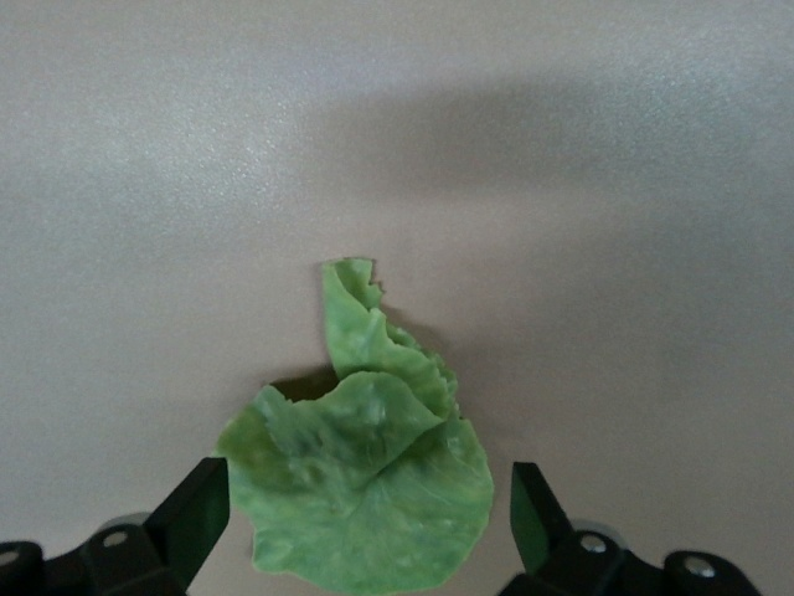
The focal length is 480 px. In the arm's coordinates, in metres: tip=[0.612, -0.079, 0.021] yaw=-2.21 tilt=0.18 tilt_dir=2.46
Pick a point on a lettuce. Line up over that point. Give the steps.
Lettuce: at (360, 478)
Spot straight below the gripper: (372, 463)
Offset right in the picture ≈ -0.005 m
Offset up in the picture ≈ -0.006 m
Picture right, in the arm's axes = (cos(yaw), sin(yaw)) = (cos(-2.21), sin(-2.21)) = (-0.597, -0.803)
Picture up, in the arm's axes = (-sin(yaw), cos(yaw)) = (0.803, -0.597)
Move = offset right · picture right + offset up · picture up = -0.005 · (-0.597, -0.803) + (-0.006) · (0.803, -0.597) = (-0.002, 0.008) m
New position = tip + move = (0.612, -0.079) + (-0.002, 0.008) = (0.610, -0.071) m
Length of the move = √((-0.002)² + 0.008²) = 0.008 m
Lined up before moving (within 0.02 m)? 0.008 < 0.02, so yes
